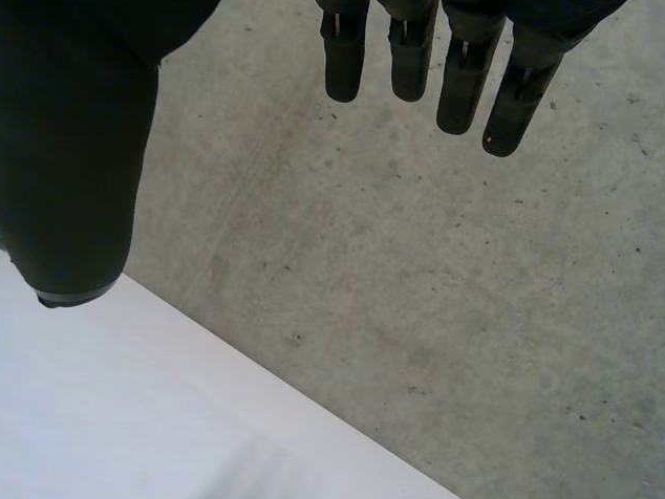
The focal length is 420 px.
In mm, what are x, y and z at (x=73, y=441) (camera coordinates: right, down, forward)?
(-227, 169, 357)

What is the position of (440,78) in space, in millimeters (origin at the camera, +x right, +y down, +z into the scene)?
(170, -271, 649)

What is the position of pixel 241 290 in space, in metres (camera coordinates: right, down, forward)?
(-0.157, 0.071, 0.713)

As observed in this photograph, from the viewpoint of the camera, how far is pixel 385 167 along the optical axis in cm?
66.8

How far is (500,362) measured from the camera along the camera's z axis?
0.640m

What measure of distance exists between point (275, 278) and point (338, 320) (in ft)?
0.418

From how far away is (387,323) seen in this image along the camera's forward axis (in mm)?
670

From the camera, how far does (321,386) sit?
0.690 meters

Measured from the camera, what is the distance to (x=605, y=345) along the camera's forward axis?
0.614 meters

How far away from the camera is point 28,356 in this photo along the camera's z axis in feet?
1.375

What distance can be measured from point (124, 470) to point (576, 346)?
2.003ft

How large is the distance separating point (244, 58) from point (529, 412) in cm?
74.1

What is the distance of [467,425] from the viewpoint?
650 mm

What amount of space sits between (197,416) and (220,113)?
49.4 cm

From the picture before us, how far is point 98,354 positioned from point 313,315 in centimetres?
32.1

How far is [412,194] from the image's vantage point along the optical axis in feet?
2.169

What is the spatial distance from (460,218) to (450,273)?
87 mm

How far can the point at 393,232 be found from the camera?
26.26 inches
